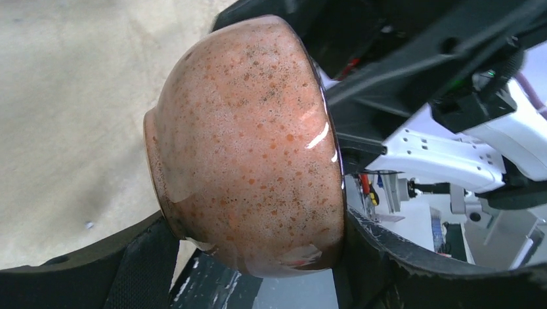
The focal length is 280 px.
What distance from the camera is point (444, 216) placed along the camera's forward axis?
7.941 ft

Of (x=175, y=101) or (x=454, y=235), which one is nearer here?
(x=175, y=101)

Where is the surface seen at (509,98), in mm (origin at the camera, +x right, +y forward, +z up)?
(231, 271, 55)

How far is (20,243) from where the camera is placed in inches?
6.51

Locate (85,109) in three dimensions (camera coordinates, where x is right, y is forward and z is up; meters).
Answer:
(-0.138, 0.206, 0.033)

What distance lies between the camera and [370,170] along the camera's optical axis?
42.1 centimetres

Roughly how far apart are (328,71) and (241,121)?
12.5cm

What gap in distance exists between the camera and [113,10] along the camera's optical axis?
23.5 centimetres

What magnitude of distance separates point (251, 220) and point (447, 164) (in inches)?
15.07

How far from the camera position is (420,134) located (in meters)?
0.40

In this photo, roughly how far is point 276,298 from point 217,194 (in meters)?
0.35

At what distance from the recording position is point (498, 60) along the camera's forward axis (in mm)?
219

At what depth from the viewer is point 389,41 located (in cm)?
16.9

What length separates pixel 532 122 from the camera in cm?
29.4

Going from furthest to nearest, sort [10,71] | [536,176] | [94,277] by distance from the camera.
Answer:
[536,176]
[10,71]
[94,277]

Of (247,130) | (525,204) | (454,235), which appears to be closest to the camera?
(247,130)

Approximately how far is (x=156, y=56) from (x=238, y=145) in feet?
0.73

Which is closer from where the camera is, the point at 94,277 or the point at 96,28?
the point at 94,277

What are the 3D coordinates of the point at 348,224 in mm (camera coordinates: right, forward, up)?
(29, 107, -27)

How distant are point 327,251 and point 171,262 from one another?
66 mm

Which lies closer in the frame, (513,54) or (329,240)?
(329,240)

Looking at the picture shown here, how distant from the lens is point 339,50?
0.19m

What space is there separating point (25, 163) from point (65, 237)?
5.3 cm
